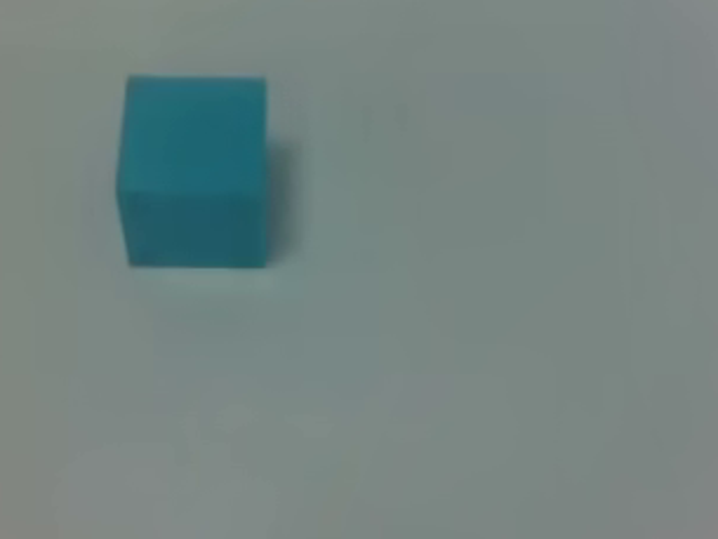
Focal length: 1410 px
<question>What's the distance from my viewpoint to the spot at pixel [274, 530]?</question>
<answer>About 13.5 inches.</answer>
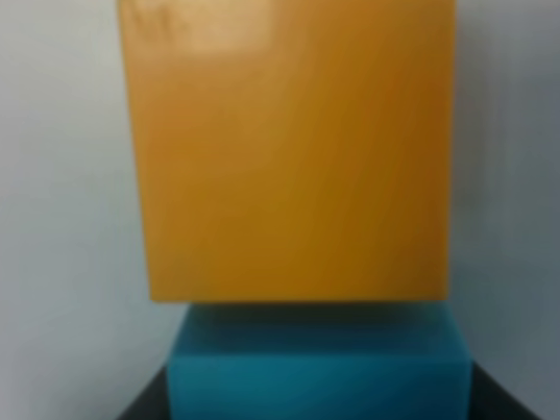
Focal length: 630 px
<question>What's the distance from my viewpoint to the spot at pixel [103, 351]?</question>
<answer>About 5.2 inches.</answer>
